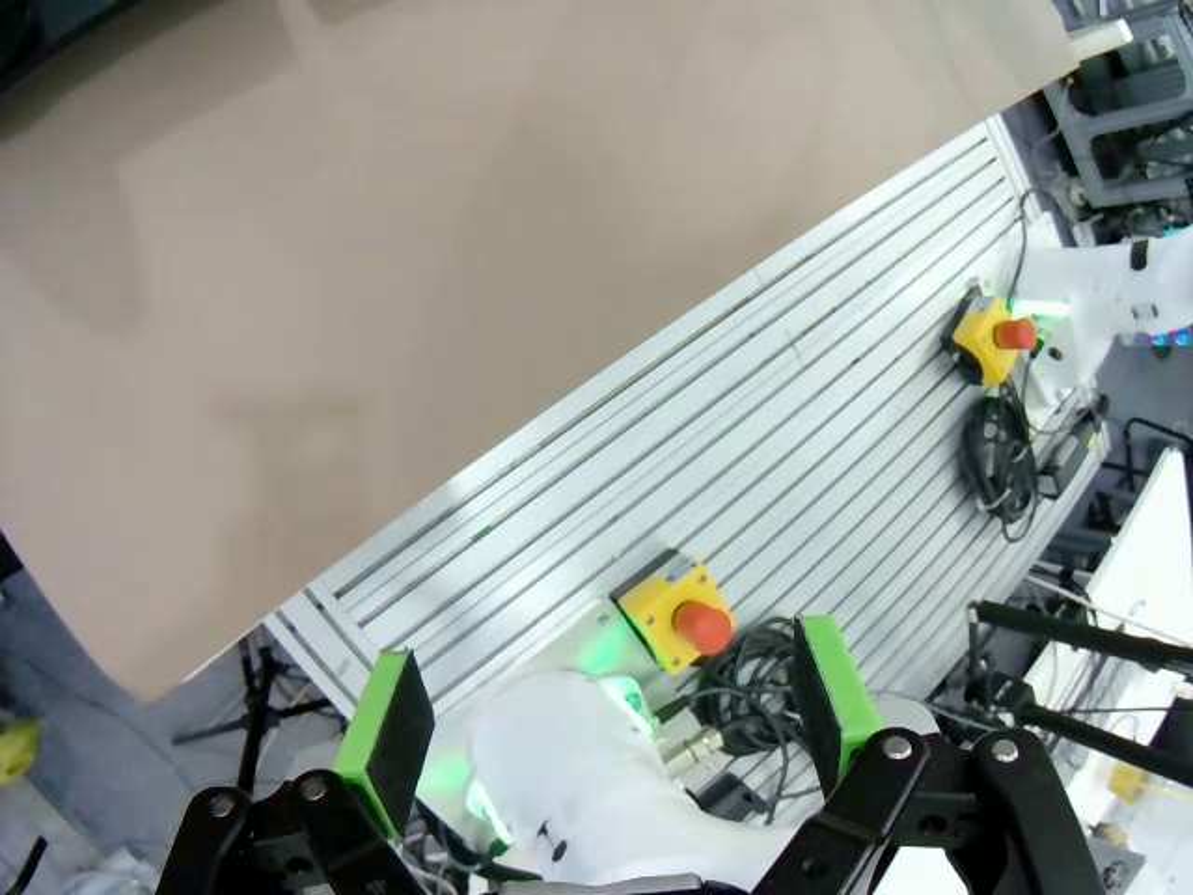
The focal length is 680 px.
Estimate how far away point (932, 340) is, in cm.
71.9
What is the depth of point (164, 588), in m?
0.33
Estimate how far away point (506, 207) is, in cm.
38.5
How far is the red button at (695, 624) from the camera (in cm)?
55.7
